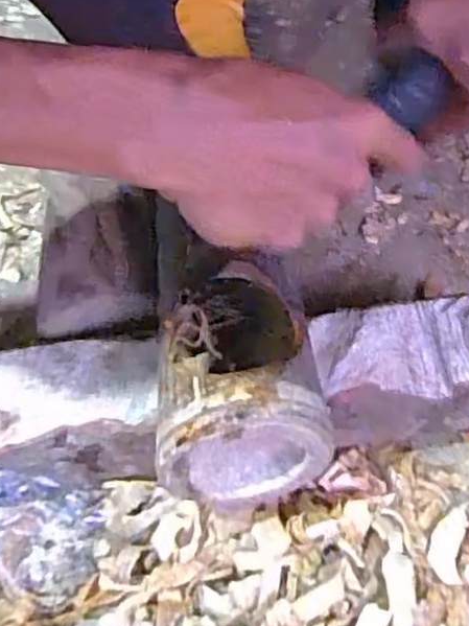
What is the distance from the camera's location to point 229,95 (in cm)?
24.6

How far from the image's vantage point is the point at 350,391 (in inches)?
14.04

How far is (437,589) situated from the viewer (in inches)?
13.86

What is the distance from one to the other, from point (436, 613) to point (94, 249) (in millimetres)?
254

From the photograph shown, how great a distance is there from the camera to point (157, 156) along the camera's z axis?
0.25 meters

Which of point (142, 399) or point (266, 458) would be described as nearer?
point (266, 458)

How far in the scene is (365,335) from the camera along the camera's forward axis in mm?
370

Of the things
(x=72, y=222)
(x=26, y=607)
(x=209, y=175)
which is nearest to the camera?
(x=209, y=175)

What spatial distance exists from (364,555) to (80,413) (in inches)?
6.08

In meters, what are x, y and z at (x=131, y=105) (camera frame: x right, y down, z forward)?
(-0.038, -0.077, 0.240)

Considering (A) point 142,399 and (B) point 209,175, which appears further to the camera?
(A) point 142,399

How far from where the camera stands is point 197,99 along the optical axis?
24.3 centimetres

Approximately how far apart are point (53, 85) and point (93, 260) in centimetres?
16.6

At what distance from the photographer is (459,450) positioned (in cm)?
39.5

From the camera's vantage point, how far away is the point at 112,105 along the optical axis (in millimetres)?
240

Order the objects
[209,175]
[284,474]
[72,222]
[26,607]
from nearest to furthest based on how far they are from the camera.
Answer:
1. [209,175]
2. [284,474]
3. [26,607]
4. [72,222]

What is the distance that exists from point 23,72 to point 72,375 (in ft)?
0.59

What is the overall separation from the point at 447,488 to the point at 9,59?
0.31 meters

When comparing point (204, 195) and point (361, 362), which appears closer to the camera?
point (204, 195)

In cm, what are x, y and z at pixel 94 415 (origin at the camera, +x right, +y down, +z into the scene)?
(-6.8, 4.6, 35.9)

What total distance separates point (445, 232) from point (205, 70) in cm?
27.5

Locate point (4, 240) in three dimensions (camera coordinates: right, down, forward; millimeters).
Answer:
(-160, -55, 491)

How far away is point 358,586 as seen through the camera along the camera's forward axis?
13.53 inches
